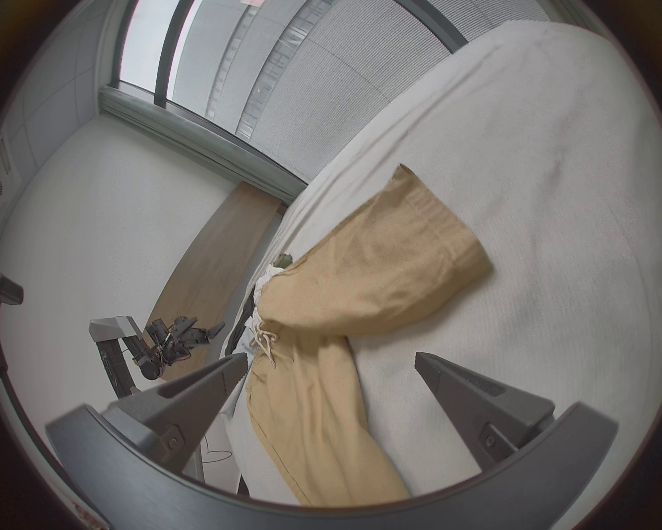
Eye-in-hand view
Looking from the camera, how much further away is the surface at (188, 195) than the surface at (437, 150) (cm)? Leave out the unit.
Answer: 87.4
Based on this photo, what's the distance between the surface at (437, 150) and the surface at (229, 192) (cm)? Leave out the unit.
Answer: 157.0
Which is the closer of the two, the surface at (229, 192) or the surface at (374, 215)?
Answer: surface at (374, 215)
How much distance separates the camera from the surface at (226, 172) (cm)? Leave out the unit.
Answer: 125.3
